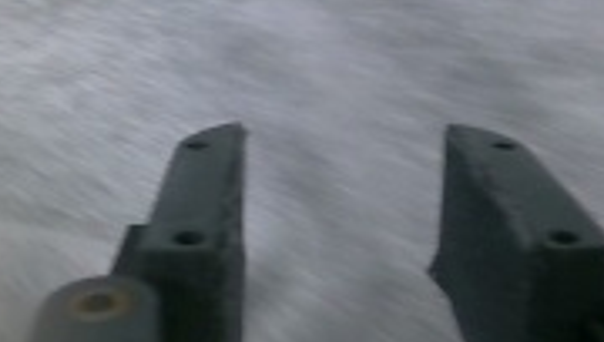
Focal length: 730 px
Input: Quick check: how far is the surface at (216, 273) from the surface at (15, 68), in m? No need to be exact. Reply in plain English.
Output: Around 0.10 meters.
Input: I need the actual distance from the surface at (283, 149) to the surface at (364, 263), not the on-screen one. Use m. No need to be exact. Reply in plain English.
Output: approx 0.03 meters
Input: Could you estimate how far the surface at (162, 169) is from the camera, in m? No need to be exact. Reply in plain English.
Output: 0.14 meters, roughly.
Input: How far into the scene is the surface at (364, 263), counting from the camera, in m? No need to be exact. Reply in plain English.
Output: It's about 0.13 meters away.
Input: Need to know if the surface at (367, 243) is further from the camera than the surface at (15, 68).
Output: No.
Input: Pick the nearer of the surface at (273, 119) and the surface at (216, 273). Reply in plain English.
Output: Pretty sure it's the surface at (216, 273).
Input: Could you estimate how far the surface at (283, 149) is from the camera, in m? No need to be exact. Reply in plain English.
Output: It's roughly 0.14 meters from the lens.
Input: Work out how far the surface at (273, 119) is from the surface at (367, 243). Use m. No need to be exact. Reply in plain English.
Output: Estimated: 0.03 meters.
